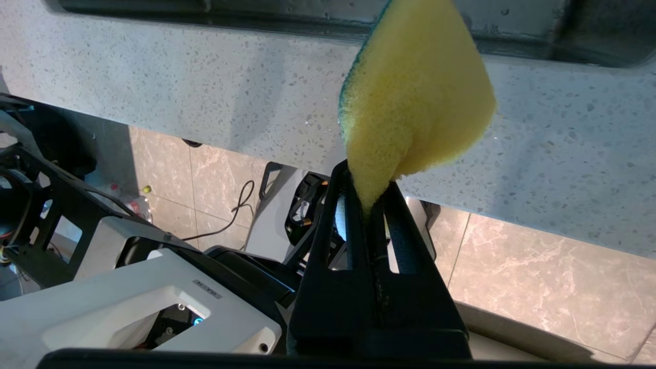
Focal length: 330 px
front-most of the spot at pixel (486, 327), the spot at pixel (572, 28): The spot at pixel (572, 28)
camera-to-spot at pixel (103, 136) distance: 71 inches
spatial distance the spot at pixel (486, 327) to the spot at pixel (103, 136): 81 inches
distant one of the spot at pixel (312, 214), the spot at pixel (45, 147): The spot at pixel (45, 147)
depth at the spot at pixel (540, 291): 43 inches
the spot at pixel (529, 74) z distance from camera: 7 inches
